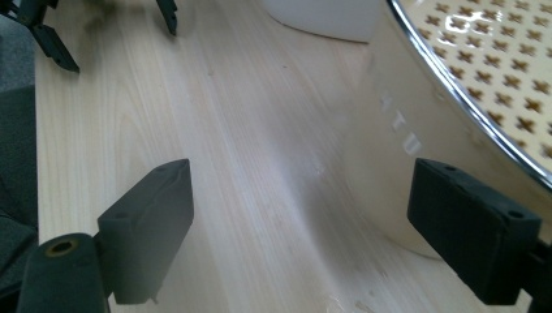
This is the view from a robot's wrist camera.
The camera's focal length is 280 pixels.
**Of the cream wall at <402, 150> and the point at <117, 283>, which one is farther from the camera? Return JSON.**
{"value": "cream wall at <402, 150>"}

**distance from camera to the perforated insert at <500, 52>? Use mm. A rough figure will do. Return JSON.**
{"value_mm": 127}

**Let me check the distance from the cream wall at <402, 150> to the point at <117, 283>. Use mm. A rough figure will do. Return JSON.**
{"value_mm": 114}

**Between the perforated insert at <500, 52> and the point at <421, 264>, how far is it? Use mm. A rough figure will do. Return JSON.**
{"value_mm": 130}

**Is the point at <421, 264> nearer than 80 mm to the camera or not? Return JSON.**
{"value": false}

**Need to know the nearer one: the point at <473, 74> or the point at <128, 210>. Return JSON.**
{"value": "point at <128, 210>"}

